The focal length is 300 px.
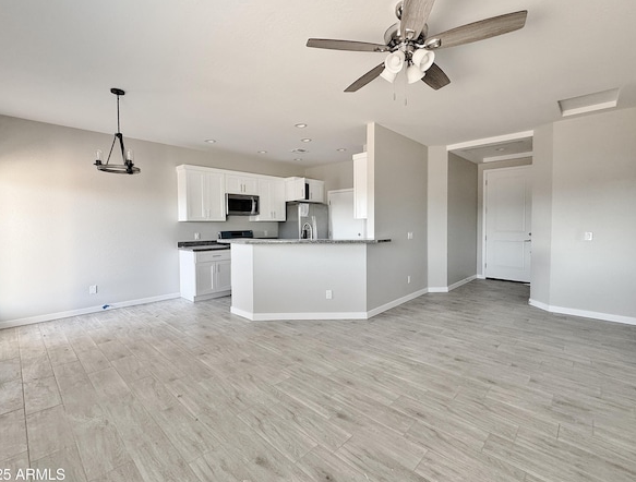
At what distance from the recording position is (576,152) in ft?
12.8

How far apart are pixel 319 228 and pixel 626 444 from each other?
5752 mm

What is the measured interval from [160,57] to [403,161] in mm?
3489

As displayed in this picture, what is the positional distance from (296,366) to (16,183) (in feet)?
14.1

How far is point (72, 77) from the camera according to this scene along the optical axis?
281 cm

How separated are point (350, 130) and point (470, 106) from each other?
1.64m

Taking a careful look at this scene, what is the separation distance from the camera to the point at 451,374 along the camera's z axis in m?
2.54

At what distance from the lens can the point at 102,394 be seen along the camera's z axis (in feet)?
7.82

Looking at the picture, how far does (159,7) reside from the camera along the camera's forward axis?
1.90 m

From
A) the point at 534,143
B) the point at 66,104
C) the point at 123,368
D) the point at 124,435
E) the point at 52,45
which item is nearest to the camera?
the point at 124,435

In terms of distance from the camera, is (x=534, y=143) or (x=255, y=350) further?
(x=534, y=143)

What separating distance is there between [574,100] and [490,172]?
2.95 m

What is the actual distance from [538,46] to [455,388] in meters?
2.76

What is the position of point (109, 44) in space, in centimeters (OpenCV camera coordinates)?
(-158, -150, 229)

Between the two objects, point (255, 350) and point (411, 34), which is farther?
point (255, 350)

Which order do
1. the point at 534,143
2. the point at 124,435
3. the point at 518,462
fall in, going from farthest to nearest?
the point at 534,143, the point at 124,435, the point at 518,462

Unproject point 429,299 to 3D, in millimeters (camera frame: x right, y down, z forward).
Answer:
(1865, 968, 4965)

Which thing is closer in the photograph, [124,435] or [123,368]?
[124,435]

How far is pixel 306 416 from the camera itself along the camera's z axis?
2.06 m

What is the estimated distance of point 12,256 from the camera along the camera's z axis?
396 cm

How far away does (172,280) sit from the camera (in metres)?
5.37

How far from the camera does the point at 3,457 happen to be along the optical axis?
176 centimetres

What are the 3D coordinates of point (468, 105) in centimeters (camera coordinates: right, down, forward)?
(179, -161, 346)
